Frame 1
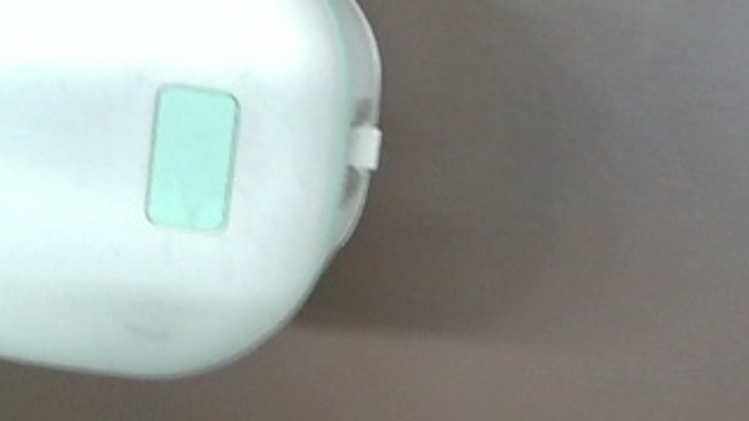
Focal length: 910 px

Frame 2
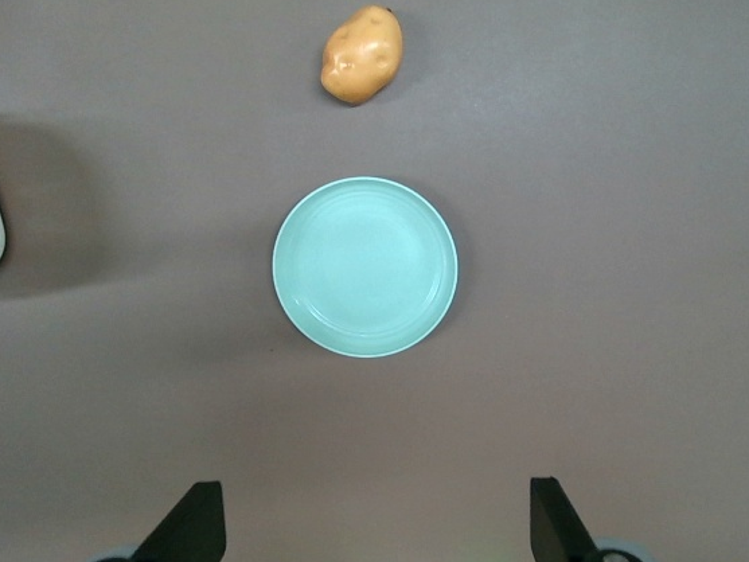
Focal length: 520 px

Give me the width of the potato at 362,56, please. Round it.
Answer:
Probably around 9cm.
